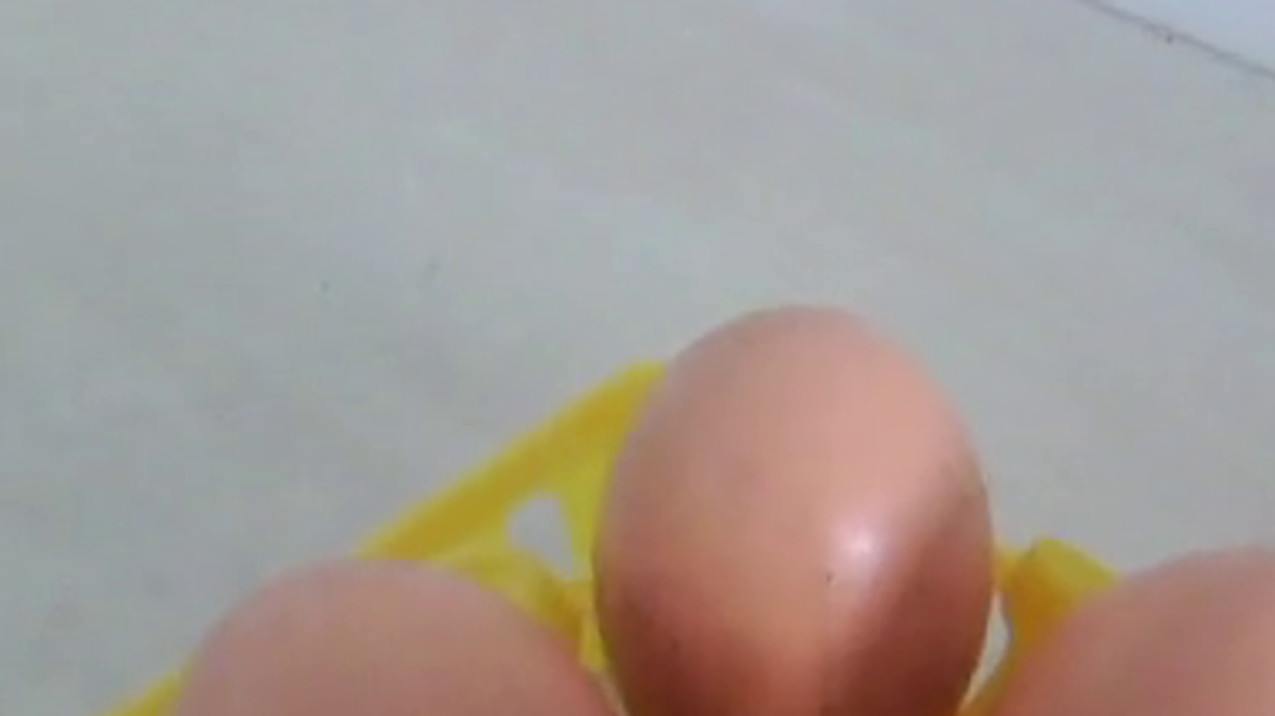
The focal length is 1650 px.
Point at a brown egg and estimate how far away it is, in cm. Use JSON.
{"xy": [791, 543], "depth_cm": 15.5}
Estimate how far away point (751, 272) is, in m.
0.295
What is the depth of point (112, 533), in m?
0.255
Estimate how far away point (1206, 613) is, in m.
0.136
